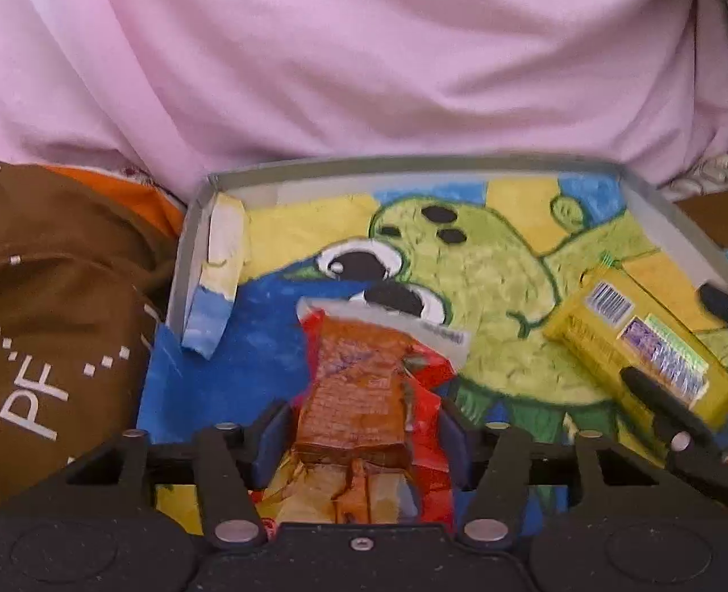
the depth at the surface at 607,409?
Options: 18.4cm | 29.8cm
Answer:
18.4cm
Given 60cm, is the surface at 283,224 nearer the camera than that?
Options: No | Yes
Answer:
Yes
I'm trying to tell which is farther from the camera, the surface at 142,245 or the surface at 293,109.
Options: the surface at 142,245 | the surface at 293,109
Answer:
the surface at 293,109
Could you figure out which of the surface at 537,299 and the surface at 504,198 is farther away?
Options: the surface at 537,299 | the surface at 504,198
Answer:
the surface at 504,198
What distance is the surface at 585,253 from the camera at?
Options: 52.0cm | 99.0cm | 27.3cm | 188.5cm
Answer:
27.3cm
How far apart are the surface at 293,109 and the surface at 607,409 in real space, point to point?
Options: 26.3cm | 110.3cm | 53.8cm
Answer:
26.3cm
